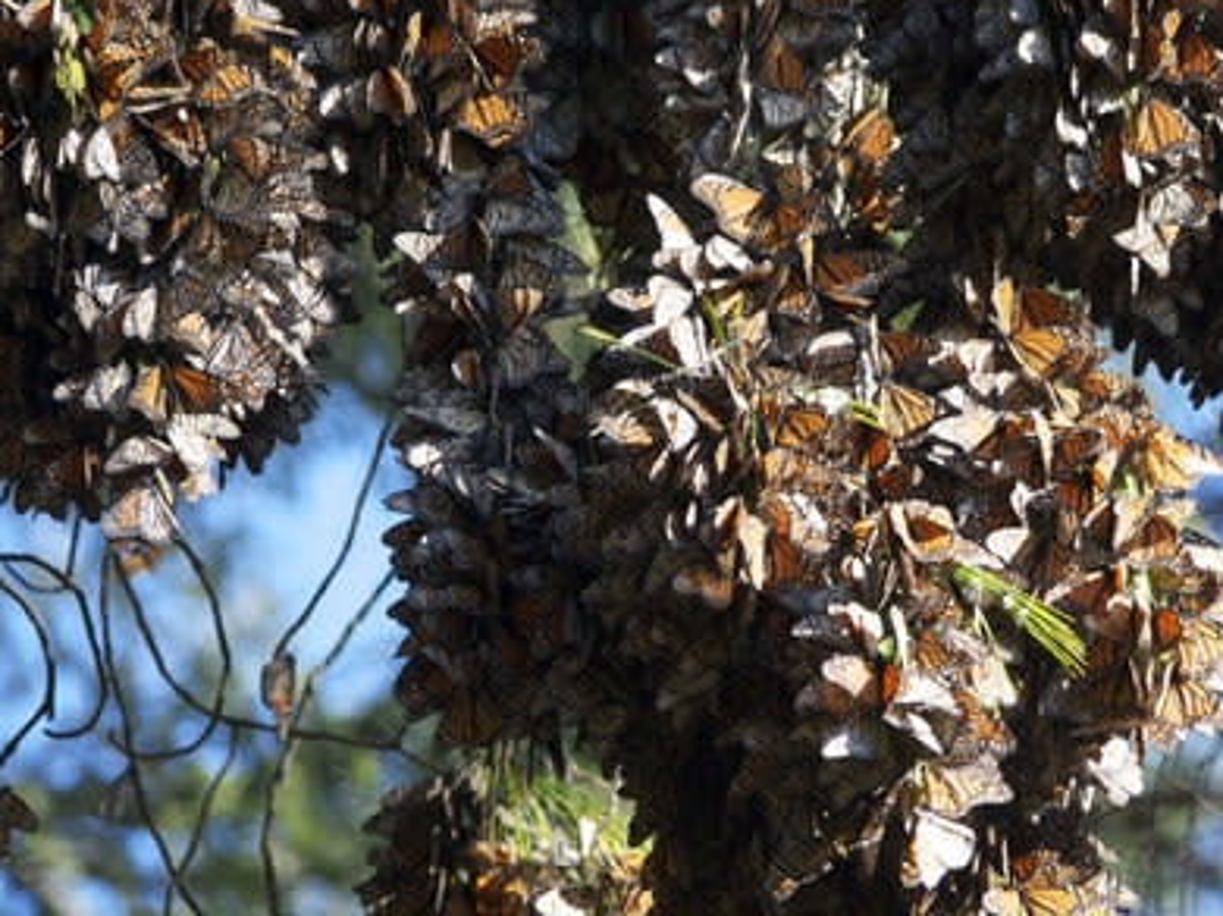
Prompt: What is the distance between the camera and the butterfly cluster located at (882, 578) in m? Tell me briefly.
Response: It's about 2.27 metres away.

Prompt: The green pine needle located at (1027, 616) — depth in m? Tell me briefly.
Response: About 2.33 metres from the camera.

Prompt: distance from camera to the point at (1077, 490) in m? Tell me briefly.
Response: Its depth is about 2.38 metres.

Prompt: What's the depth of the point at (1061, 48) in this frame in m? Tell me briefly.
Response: About 2.40 metres.

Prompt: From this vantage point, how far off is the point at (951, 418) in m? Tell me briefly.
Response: Maybe 2.36 metres.

